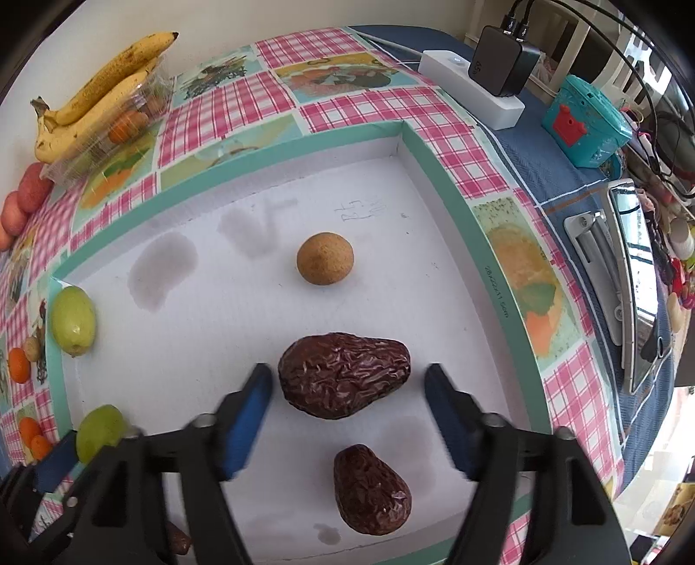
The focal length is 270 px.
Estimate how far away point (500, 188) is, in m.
0.157
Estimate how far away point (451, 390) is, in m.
0.090
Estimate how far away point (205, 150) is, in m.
0.157
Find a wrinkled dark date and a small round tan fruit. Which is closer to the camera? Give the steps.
Wrinkled dark date: pixel (331, 375), depth ≈ 9.4 cm
Small round tan fruit: pixel (324, 257), depth ≈ 11.6 cm
Compare the depths: 9.4 < 11.6
Closer: wrinkled dark date
